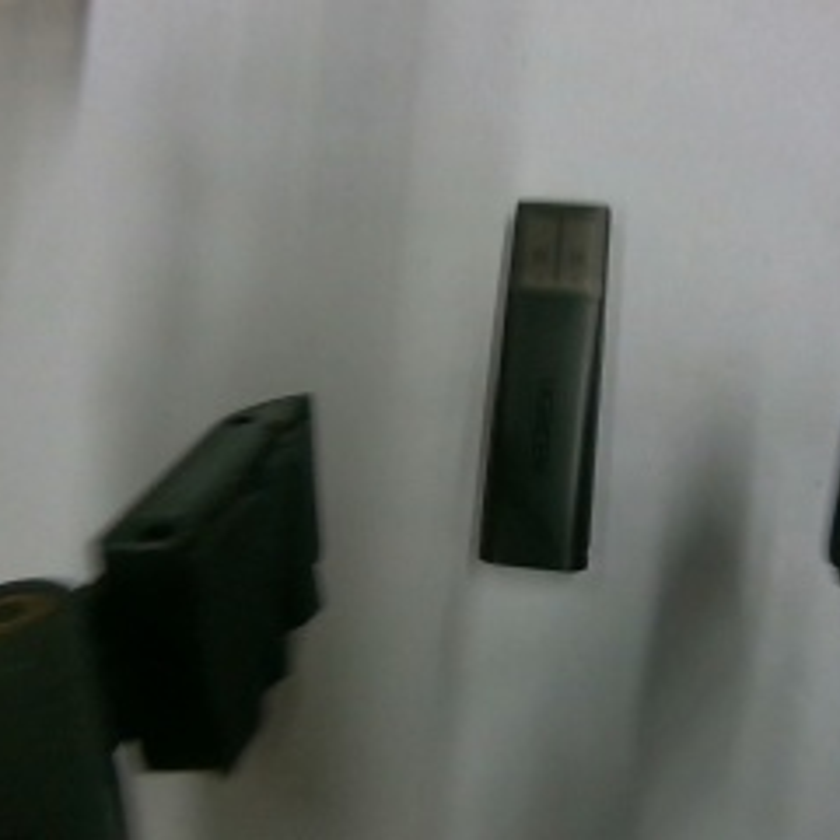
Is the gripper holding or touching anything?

No, the gripper doesn't appear to be holding or touching anything.

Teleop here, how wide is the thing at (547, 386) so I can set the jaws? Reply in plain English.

For the thing at (547, 386), the width is 1.7 cm.

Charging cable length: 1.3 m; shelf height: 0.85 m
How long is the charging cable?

The charging cable is 1.3 m long.

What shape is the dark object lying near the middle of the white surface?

A long, thin rectangle

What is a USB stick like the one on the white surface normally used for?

Storing and transferring computer files

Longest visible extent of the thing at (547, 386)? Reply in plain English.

The object referred to as the thing at (547, 386) is roughly 6.1 cm long.

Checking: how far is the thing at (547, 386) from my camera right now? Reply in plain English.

As far as I can tell, the thing at (547, 386) is 12.6 cm from the camera.

